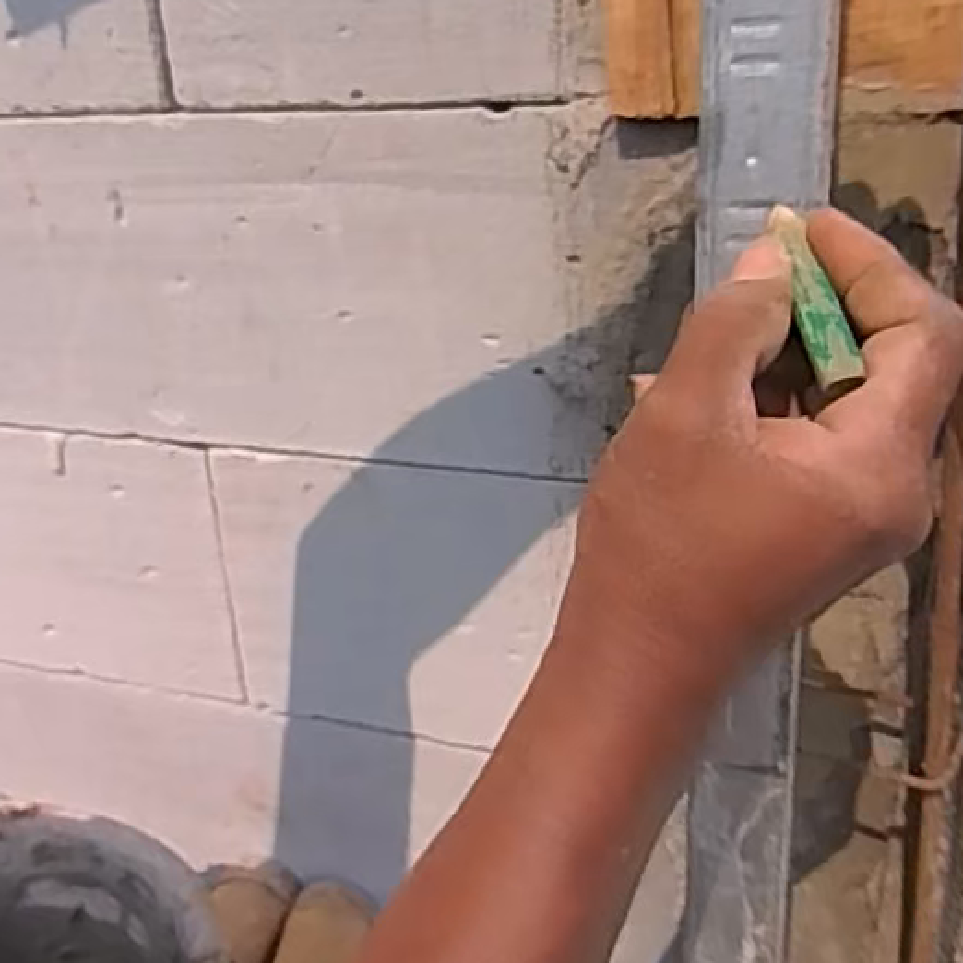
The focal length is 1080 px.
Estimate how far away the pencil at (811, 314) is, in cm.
27.5
